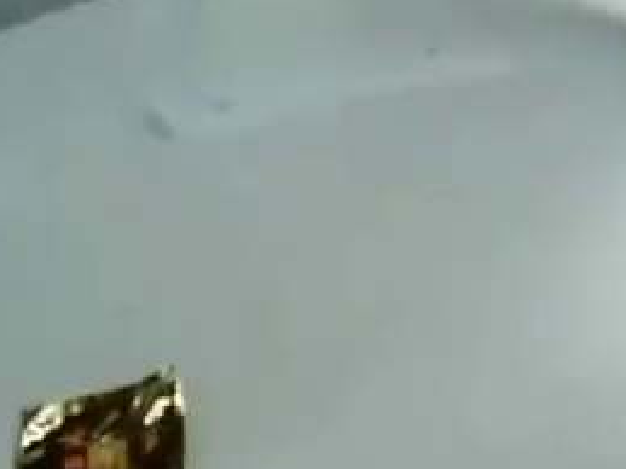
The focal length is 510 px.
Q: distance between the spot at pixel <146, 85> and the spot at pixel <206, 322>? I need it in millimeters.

It comes to 254 mm.

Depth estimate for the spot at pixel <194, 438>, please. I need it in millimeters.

The camera is 145 mm from the spot at pixel <194, 438>.

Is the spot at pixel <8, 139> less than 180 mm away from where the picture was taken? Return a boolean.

false

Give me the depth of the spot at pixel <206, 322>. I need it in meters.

0.182 m or so.

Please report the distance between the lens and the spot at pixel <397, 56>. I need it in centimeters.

Estimated at 40.9 cm.

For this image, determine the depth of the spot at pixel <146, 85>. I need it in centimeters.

36.9 cm from the camera.

